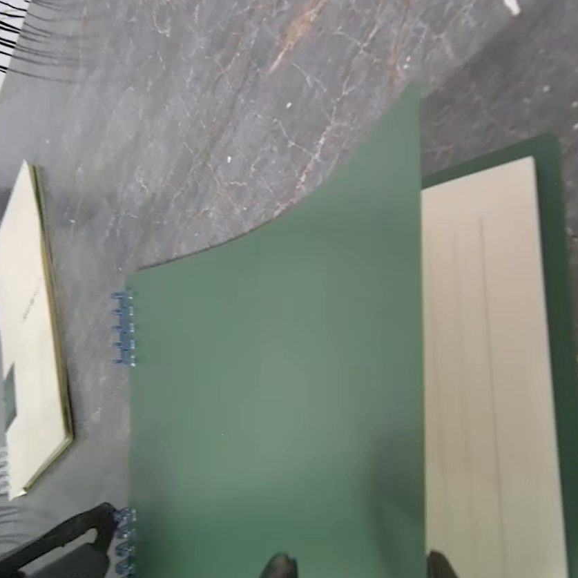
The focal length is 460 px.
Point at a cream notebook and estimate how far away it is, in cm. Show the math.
Pixel: (36, 412)
Endpoints: (12, 192), (41, 473)
Span in pixels = sqrt((41 - 12)^2 + (473 - 192)^2) = 282 px
Real span: about 27.0 cm
Depth = focal length * real span / span in pixels = 460 * 27.0 / 282 = 44.0 cm
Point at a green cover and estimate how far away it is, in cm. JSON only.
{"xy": [538, 148], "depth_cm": 12.7}
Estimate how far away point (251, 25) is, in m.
0.22
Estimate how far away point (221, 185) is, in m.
0.23
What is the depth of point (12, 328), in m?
0.48
